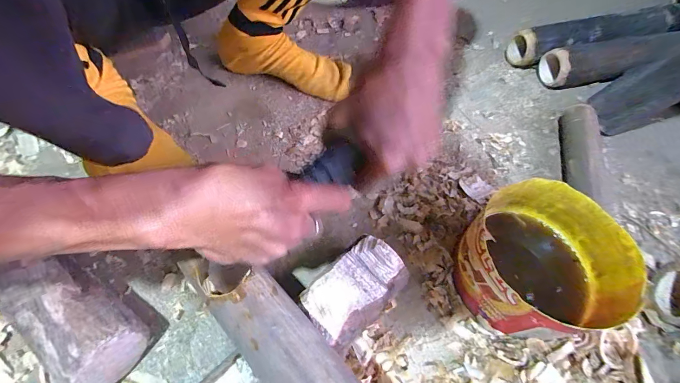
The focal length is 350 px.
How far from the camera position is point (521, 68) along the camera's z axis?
0.619 metres

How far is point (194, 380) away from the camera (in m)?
0.338

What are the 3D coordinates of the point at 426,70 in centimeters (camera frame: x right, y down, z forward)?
(6.0, -8.4, 24.0)

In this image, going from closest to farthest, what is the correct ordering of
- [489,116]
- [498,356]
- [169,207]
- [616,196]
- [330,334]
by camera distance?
1. [169,207]
2. [330,334]
3. [498,356]
4. [616,196]
5. [489,116]

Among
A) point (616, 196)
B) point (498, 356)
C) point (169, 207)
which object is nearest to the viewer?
point (169, 207)

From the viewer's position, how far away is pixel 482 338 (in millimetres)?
362

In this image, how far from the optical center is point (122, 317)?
1.039 ft

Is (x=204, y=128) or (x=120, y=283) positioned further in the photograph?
(x=204, y=128)

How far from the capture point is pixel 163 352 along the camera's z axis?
34.9 centimetres

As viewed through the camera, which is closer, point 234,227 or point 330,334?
point 234,227

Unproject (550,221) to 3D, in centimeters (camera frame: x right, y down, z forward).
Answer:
(24.6, 3.5, 40.4)

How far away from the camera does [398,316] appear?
379mm

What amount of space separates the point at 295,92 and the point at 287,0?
133 mm

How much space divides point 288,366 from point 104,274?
0.837ft

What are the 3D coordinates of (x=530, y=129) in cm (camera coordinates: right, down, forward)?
(29.7, -9.6, 53.7)

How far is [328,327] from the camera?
0.315 meters

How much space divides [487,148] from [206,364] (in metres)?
0.459

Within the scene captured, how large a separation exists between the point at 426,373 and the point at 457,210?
0.653ft

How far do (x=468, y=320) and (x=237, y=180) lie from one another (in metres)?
0.291

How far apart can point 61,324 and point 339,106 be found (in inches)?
11.61

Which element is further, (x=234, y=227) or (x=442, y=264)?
(x=442, y=264)

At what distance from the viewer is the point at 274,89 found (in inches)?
21.68

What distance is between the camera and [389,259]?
35.1 cm
